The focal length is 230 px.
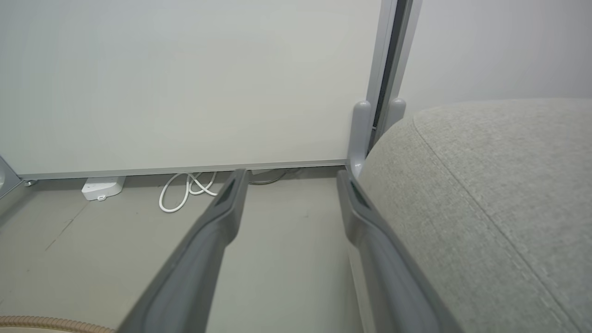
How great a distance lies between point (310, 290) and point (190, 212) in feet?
1.160

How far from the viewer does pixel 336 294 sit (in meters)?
0.412

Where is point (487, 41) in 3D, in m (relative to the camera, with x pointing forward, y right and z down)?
(0.443, 0.396, -0.253)

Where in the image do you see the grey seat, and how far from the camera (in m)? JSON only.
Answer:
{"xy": [485, 194], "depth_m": 0.143}

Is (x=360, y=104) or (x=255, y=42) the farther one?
(x=360, y=104)

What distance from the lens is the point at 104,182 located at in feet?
2.044

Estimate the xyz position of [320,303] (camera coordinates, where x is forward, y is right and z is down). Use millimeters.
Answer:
(400, 46, 248)

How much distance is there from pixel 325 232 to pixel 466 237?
1.315ft

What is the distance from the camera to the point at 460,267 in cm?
13.2

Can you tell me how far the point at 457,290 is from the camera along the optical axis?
0.128 meters

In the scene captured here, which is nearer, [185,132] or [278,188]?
[185,132]

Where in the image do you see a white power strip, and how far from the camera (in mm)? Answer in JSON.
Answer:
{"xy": [102, 189], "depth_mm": 611}

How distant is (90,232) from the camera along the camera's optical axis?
52.7 centimetres

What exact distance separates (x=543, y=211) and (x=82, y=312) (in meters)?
0.637

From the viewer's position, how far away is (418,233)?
0.168 meters

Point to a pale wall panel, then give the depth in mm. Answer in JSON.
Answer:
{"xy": [185, 83], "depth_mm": 465}

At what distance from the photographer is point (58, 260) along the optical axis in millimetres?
469

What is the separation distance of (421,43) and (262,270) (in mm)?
557

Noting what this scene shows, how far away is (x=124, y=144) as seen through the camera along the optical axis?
1.784ft

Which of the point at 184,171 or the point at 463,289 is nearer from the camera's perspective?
the point at 463,289

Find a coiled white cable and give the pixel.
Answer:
(185, 192)
